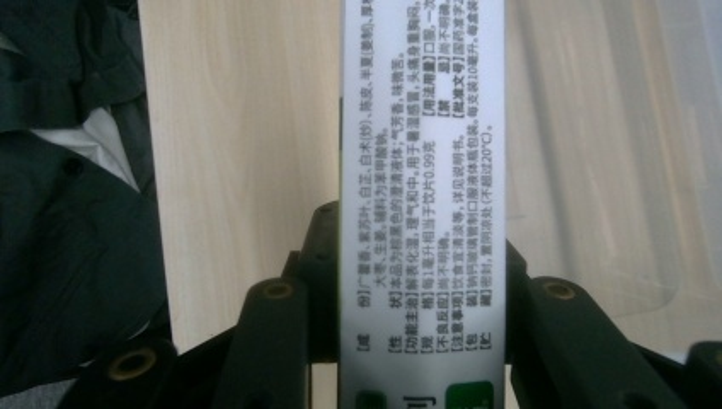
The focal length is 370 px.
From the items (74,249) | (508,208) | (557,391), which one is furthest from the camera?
(74,249)

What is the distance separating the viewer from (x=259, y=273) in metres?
0.279

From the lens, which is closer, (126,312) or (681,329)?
(681,329)

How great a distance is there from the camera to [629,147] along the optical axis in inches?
11.78

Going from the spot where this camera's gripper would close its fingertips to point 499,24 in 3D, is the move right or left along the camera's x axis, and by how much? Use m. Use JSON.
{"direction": "right", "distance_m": 0.019}

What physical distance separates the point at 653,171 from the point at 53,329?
0.543 m

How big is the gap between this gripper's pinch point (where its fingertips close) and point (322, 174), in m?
0.180

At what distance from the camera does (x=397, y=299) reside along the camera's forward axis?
2.67 inches

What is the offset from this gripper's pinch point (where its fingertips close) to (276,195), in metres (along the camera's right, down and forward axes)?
(-0.072, -0.016, 0.171)

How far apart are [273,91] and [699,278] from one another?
37.3 cm

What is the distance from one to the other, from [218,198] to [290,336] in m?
0.241

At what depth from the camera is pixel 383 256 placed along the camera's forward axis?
6.8cm

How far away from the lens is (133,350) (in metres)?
0.062

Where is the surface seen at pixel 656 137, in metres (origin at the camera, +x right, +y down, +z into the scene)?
(0.244, -0.056, 0.300)

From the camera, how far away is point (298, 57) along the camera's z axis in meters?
0.290

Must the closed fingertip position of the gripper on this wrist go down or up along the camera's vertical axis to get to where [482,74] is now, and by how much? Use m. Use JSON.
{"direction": "up", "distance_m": 0.034}

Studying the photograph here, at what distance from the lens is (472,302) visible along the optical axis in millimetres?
69

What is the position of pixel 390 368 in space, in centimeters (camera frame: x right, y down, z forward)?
(0.6, 3.0, 6.7)

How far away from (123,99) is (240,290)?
24.1cm

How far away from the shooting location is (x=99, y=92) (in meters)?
0.359

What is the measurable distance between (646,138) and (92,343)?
0.527 metres

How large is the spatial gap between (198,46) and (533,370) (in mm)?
313

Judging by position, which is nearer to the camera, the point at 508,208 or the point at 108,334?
the point at 508,208

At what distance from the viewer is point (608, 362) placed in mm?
55

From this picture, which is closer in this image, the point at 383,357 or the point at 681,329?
the point at 383,357

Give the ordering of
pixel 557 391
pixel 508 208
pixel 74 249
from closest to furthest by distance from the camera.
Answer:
pixel 557 391
pixel 508 208
pixel 74 249

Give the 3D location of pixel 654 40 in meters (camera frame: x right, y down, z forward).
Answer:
(0.244, -0.137, 0.303)
